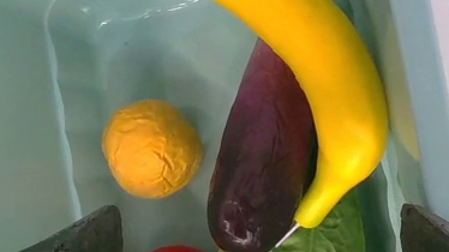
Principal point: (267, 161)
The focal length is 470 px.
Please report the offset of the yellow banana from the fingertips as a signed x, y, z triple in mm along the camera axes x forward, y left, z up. [52, -12, 76]
